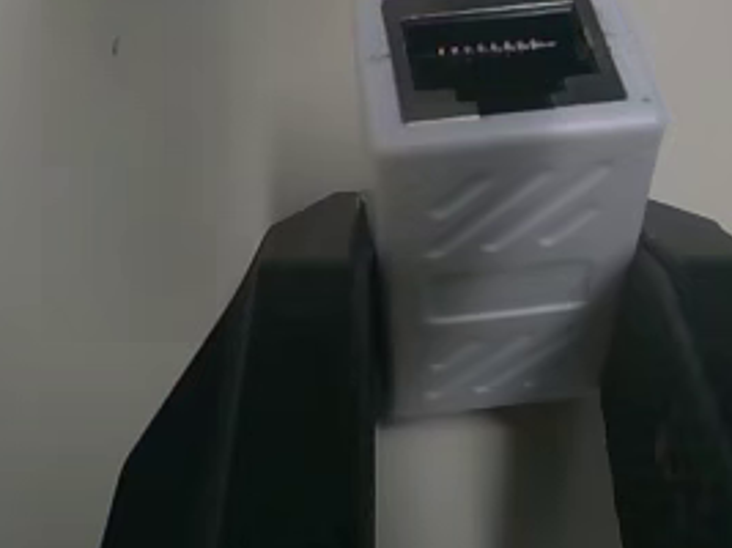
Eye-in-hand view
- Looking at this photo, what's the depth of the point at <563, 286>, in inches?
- Around 3.3 inches.
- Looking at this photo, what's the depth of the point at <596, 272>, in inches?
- Around 3.3 inches.
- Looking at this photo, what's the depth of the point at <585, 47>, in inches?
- Around 3.1 inches.
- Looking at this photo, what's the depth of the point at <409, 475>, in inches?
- Around 3.8 inches.
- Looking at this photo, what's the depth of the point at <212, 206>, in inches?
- Around 4.3 inches.
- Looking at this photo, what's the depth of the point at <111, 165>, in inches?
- Around 4.4 inches.
